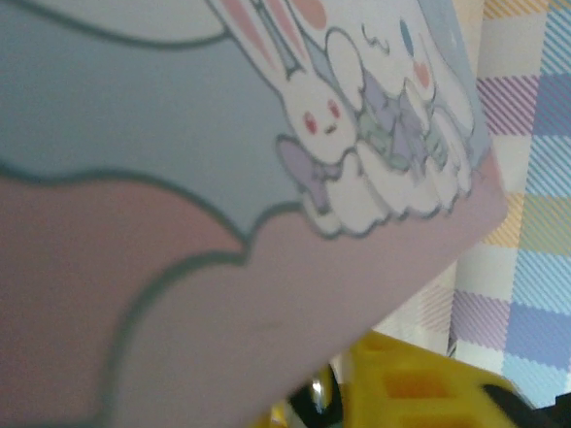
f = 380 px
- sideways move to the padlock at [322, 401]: 0.003 m to the right
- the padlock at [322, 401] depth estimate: 0.083 m
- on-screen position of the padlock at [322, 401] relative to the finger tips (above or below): below
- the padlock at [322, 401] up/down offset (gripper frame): 0.004 m down
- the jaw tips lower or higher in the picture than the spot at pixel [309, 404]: higher
